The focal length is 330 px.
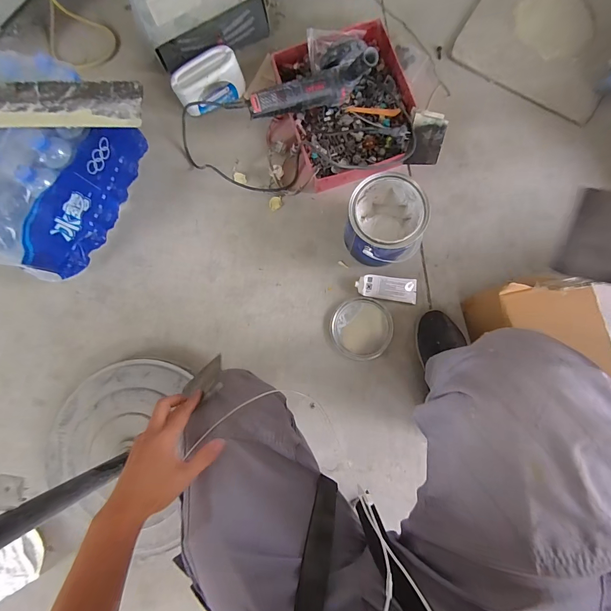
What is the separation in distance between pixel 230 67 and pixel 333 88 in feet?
0.795

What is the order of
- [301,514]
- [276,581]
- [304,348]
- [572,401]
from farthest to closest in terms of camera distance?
[304,348] > [301,514] > [276,581] > [572,401]

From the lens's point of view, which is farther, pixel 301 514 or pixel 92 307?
pixel 92 307

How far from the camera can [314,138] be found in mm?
770

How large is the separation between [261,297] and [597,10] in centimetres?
106.5

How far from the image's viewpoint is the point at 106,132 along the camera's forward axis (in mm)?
668

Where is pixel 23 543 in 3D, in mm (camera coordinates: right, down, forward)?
(-603, 508, 697)

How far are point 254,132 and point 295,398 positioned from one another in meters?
0.643

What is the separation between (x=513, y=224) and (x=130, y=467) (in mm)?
887

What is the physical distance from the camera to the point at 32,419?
0.742m

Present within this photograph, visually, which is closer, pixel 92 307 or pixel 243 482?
pixel 243 482

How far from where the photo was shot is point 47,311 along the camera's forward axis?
762 millimetres

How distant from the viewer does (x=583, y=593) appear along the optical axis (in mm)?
251

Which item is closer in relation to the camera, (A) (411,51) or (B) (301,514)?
(B) (301,514)

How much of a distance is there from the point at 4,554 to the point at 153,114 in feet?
3.417

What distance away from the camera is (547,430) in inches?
9.16

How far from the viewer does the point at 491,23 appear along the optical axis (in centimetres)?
80.0

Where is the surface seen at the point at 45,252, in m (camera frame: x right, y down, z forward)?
(-0.517, -0.106, 0.650)

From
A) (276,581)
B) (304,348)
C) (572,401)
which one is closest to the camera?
(572,401)

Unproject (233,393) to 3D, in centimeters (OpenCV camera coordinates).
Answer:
(-10.7, 13.1, 48.4)

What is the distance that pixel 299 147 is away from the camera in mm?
756

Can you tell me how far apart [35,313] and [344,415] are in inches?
29.57

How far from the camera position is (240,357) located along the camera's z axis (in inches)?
29.12
